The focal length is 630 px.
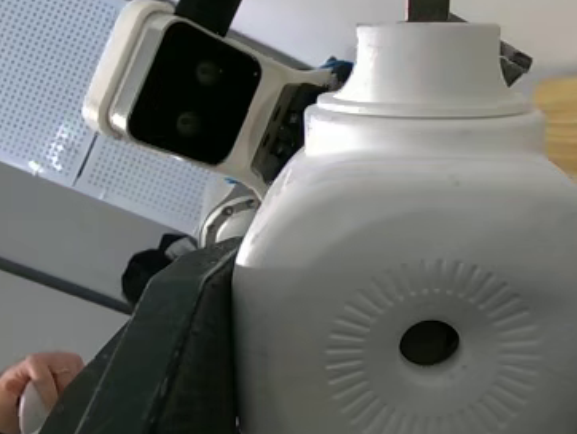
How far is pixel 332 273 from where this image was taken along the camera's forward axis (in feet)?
0.267

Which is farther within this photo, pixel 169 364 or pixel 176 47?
pixel 176 47

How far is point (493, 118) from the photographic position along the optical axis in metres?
0.083

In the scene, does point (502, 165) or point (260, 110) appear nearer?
point (502, 165)

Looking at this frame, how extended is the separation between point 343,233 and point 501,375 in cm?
2.9

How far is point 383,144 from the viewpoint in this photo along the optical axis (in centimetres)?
8.5

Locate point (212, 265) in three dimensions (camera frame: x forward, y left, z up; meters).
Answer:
(0.089, 0.010, -0.007)

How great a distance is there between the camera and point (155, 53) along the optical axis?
191 millimetres

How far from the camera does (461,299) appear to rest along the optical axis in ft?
0.262

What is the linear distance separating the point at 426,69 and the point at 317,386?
0.151 ft

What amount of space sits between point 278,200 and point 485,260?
0.029 meters

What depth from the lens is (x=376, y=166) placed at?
3.23 inches

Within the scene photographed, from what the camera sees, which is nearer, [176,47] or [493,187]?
[493,187]

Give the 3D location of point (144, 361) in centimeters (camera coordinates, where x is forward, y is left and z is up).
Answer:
(6.9, 1.5, -1.5)

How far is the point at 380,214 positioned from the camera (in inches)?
3.12

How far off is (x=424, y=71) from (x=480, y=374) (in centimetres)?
4.2

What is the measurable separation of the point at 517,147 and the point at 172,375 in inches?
2.09

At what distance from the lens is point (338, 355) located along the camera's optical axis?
3.32 inches

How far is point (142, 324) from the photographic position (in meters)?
0.076

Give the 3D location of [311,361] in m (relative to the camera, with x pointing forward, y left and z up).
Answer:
(0.085, -0.003, -0.019)
